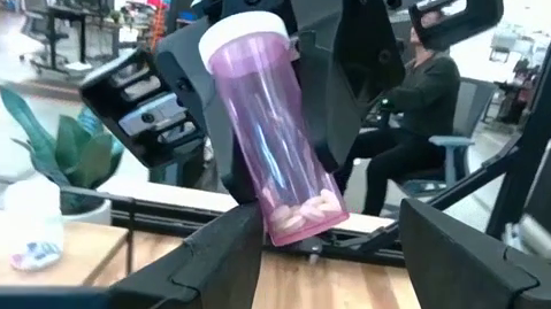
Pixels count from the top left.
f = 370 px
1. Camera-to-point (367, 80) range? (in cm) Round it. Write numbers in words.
fifteen centimetres
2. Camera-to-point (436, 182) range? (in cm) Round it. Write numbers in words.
two hundred two centimetres
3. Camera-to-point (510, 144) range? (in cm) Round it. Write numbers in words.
fifty-four centimetres
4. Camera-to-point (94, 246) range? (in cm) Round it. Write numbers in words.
thirty-four centimetres
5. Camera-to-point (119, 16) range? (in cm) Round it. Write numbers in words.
five hundred forty-one centimetres
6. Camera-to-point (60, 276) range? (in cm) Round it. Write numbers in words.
twenty-nine centimetres
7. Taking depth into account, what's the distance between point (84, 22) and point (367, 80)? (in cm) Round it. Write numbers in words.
six hundred twenty centimetres
